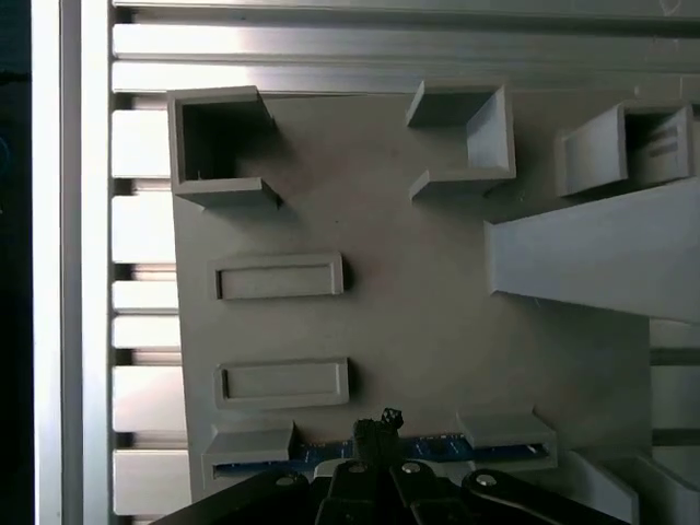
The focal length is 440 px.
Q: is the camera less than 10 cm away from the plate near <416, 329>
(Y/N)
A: N.
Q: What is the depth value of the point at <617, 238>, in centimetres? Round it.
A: 10 cm.
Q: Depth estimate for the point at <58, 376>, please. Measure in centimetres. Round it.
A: 20 cm.
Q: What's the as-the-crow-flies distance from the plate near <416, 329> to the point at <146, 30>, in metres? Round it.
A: 0.19 m.
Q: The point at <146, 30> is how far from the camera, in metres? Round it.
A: 0.20 m.
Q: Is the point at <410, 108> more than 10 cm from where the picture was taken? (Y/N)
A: Y.
